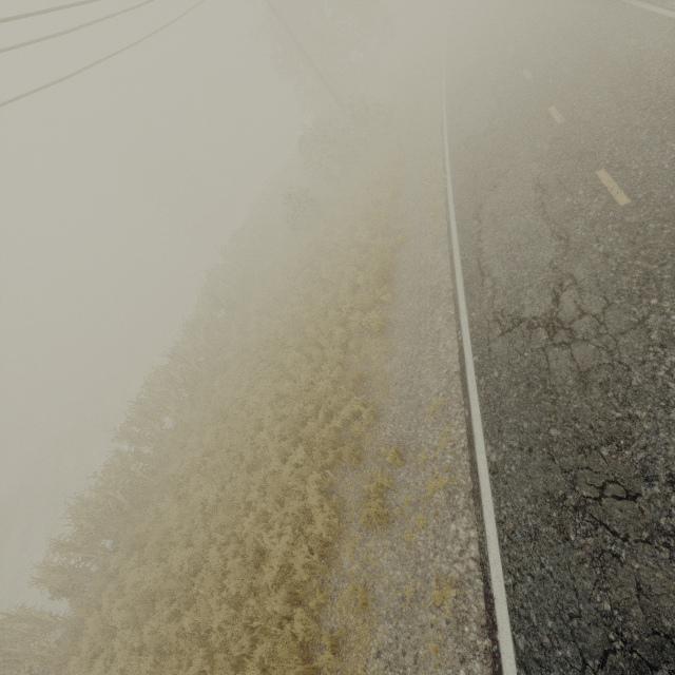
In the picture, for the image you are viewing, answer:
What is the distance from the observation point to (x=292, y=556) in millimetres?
7215

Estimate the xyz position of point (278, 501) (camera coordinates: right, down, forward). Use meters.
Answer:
(-1.50, 4.21, 8.66)

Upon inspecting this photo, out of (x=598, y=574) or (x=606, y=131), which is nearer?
(x=598, y=574)

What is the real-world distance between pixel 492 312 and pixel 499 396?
2.16 metres

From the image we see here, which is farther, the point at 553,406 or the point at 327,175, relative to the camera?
the point at 327,175

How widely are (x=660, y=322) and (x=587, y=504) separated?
3113 mm

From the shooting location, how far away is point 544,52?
14.3m

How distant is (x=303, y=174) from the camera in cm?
3256

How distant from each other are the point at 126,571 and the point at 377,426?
9.69 meters

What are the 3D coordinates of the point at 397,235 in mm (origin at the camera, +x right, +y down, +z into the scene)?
(2331, -3982, 13203)

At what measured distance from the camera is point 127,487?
13.7m

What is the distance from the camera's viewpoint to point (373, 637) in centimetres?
532

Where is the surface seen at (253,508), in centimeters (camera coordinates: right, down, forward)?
(-229, 468, 921)

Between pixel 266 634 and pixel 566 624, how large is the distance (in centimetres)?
560

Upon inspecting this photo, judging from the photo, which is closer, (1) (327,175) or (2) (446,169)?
(2) (446,169)

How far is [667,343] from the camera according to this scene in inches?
200

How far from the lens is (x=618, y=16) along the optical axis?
12.4 m

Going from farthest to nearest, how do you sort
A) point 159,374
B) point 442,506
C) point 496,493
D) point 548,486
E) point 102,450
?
point 102,450 → point 159,374 → point 442,506 → point 496,493 → point 548,486

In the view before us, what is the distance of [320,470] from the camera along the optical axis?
8.12 metres

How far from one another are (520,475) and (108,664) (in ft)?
36.8

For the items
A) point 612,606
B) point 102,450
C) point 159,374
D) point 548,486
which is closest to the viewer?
point 612,606
